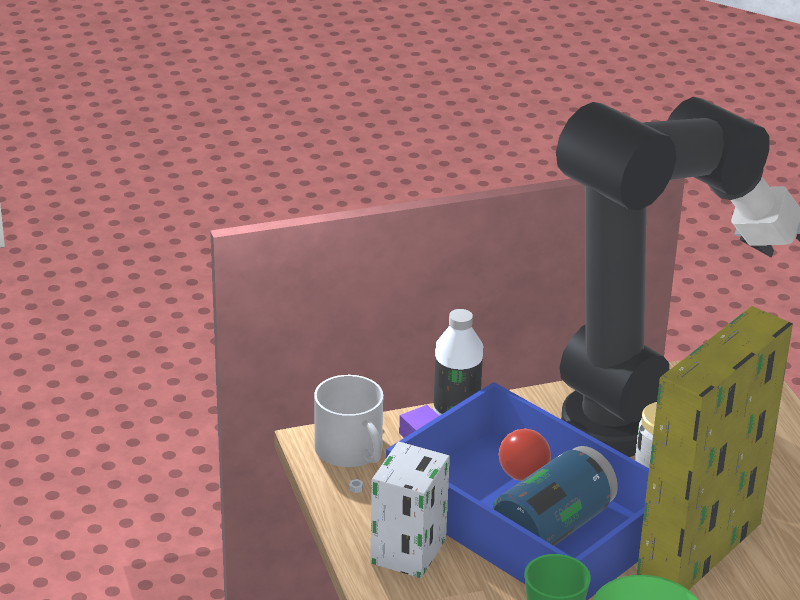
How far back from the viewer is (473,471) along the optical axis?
2459 mm

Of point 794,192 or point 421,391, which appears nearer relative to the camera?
point 421,391

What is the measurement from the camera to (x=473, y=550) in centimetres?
233.3

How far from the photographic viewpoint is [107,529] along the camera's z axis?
3505 millimetres

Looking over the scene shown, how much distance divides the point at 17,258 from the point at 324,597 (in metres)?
1.46

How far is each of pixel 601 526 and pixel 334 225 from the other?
62.8 cm

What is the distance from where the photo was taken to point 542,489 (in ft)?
7.54

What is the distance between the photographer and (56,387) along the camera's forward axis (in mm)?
3863

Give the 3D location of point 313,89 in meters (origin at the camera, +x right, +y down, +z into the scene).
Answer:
(-0.222, -0.540, 4.959)

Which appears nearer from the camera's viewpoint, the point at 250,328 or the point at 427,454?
the point at 427,454

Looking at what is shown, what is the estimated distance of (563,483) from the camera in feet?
7.58

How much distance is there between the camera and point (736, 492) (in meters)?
2.29

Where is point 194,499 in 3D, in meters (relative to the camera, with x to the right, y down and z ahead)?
(-0.380, 0.369, 3.581)

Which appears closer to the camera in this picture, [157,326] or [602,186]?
[602,186]

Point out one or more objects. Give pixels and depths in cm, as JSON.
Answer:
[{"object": "jar", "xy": [561, 494], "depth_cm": 230.0}]

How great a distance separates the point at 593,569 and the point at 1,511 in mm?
1610

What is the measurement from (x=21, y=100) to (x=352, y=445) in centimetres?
267.7

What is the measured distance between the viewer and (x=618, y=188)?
223.1 centimetres
